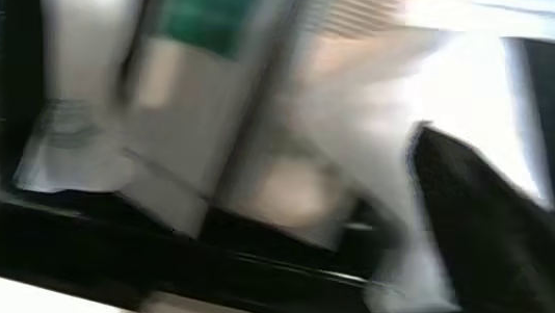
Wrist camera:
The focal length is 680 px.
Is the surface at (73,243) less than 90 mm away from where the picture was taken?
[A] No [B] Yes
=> A
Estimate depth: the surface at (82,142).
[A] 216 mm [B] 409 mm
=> A
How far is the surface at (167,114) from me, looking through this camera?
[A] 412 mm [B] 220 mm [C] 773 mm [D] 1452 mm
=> B
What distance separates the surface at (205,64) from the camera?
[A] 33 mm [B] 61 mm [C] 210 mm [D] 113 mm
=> C
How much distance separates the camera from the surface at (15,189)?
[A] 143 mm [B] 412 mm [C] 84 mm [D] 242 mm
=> D
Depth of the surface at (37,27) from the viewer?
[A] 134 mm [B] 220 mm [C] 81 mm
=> B
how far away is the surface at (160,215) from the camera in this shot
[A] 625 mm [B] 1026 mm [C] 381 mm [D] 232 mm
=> D
